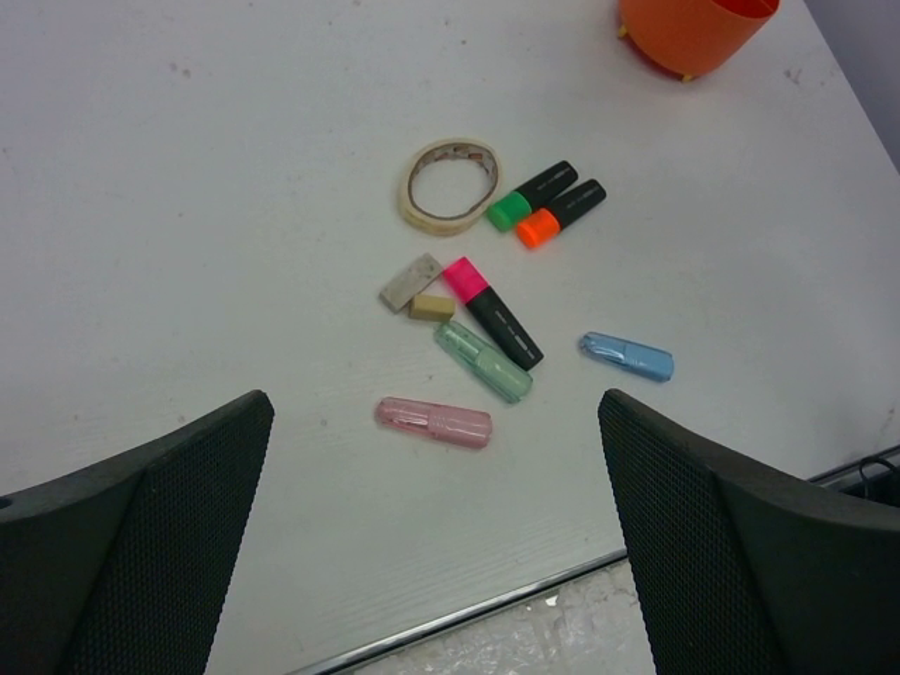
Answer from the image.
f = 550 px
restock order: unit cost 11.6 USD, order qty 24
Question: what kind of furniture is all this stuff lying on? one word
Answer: Table

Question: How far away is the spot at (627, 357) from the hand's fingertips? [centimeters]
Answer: 34.6

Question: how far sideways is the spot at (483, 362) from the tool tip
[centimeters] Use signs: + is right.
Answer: 2.8

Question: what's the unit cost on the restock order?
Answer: 11.6 USD

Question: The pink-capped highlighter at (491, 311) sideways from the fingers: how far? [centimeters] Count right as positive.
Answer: 3.5

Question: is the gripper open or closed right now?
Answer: The gripper is open.

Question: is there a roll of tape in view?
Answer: Yes, there's a roll of tape in view.

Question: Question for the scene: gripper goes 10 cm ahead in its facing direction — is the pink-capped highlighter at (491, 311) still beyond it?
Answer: yes

